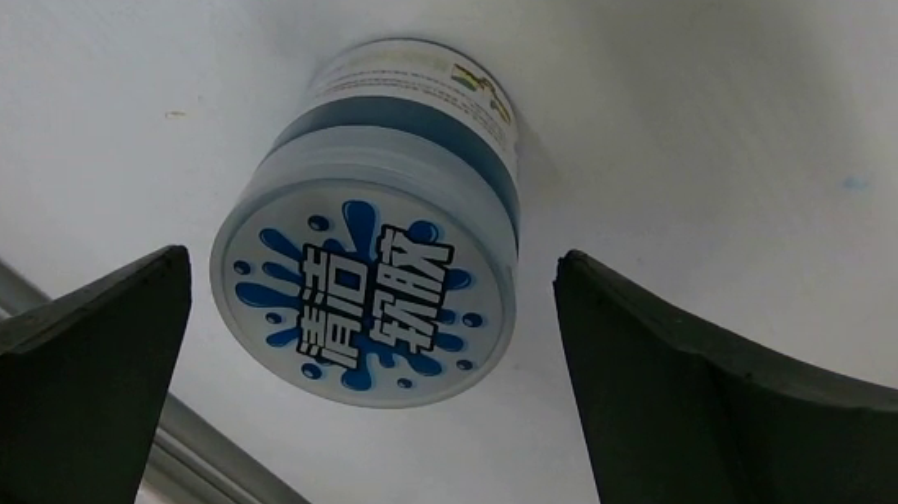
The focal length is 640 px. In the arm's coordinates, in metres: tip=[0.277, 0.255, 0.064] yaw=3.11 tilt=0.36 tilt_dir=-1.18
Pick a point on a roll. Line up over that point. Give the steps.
Roll: at (368, 292)
Where the gripper would land: (370, 262)
Error right in the image ~ 0.004 m
Error up in the image ~ 0.008 m (measured parallel to the ground, though from here the point appears below the landing spot)
Image right, in the arm's axes = (cos(yaw), sin(yaw)) = (cos(3.11), sin(3.11)) = (-1.000, 0.032)
Image up, in the arm's axes = (-sin(yaw), cos(yaw)) = (-0.032, -1.000)
Move = error right * image right + error up * image up = 0.004 * (-1.000, 0.032) + 0.008 * (-0.032, -1.000) = (-0.004, -0.008) m
Goal = tip + move = (0.277, 0.255) + (-0.004, -0.008) = (0.273, 0.247) m
Length of the move = sqrt((-0.004)**2 + (-0.008)**2) = 0.009 m
Already lined up (within 0.02 m)? 0.009 < 0.02, so yes
